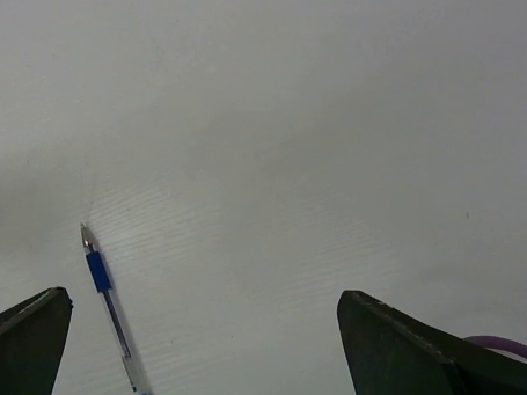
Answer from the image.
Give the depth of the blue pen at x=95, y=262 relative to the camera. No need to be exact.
It's about 32 cm away.
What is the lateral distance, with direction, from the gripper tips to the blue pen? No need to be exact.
For the blue pen: 7 cm to the left.
